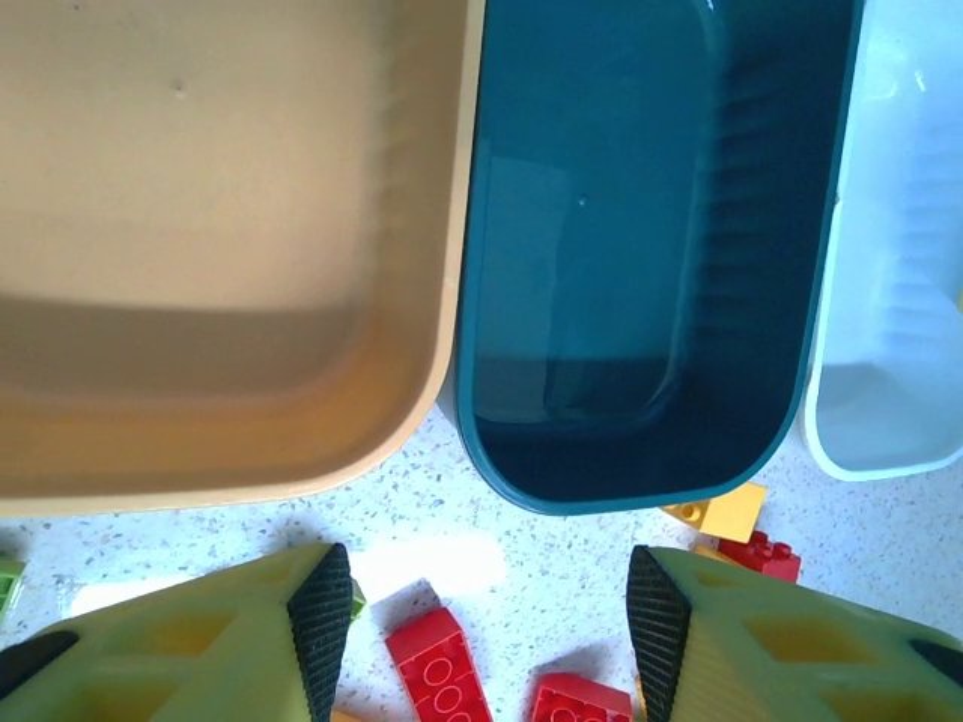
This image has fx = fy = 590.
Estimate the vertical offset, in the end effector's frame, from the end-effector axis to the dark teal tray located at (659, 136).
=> 4 cm up
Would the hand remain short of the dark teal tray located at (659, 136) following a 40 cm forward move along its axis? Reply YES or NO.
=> NO
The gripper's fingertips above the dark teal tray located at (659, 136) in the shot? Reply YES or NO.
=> NO
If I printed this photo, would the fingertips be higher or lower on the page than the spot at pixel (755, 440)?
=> lower
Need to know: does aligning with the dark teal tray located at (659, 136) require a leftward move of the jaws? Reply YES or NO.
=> NO
